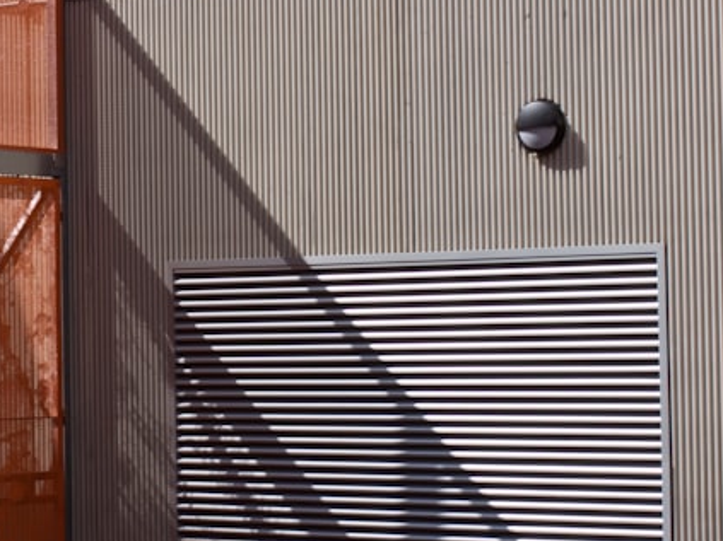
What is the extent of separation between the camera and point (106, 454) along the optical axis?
12.0m

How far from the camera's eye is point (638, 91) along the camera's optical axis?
10400 mm

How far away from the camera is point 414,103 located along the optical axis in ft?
36.1

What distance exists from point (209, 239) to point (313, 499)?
1.54m

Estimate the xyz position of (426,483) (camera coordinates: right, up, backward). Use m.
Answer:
(0.33, -1.09, -10.89)

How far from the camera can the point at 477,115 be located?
35.6ft

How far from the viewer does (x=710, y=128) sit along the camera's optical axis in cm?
1021

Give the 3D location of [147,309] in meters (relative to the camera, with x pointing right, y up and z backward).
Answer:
(-1.19, -0.22, -11.83)

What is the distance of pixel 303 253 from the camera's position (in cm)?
1134

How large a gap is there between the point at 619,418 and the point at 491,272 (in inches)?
39.2

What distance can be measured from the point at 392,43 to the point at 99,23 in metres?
1.92

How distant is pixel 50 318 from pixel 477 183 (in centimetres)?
276

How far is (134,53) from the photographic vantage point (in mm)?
11879

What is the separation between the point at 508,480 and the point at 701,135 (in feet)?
6.41

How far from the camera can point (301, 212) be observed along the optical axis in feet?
37.2

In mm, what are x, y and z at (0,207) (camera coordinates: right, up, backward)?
(-2013, 352, -11745)

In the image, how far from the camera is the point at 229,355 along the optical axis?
11.6m

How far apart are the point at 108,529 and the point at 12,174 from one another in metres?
2.08
